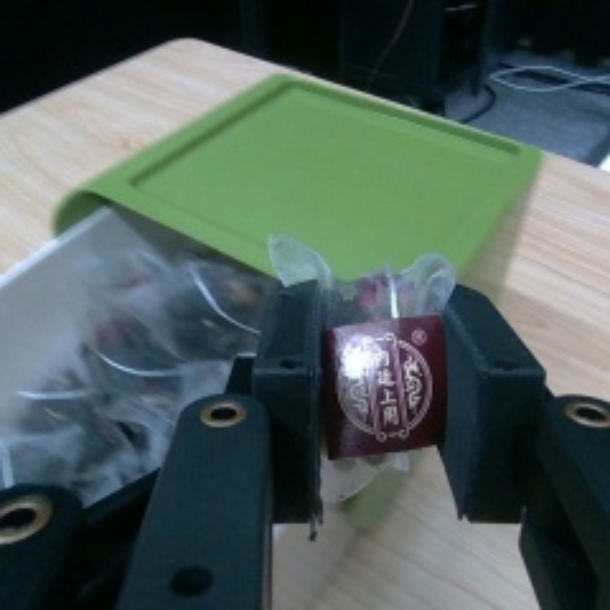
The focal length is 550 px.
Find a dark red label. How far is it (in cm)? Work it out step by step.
Location: (385, 385)
Edge pixels: (379, 323), (390, 449)
Span in the image = sqrt((390 - 379)^2 + (449 - 323)^2) = 126 px
True span: about 2.1 cm
Distance from the camera = focal length * true span / span in the image = 550 * 2.1 / 126 = 9.2 cm
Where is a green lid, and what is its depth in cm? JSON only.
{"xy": [313, 163], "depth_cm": 22.5}
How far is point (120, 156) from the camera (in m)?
0.465
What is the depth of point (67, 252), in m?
0.208
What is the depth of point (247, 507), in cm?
5.5
